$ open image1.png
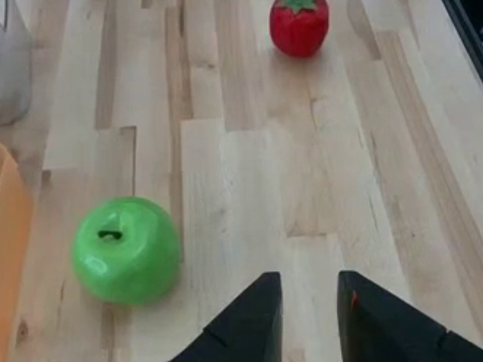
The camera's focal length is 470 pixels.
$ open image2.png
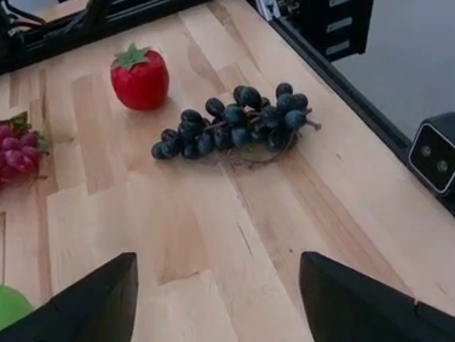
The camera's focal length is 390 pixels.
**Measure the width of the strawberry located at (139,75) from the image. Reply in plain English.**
A gripper closing on the strawberry located at (139,75) needs an opening of about 6.5 cm.

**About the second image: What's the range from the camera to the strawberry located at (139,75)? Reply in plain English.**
The z-distance from the camera to the strawberry located at (139,75) is 41.0 cm.

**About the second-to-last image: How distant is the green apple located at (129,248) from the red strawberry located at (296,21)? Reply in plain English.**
The red strawberry located at (296,21) and the green apple located at (129,248) are 28.9 cm apart.

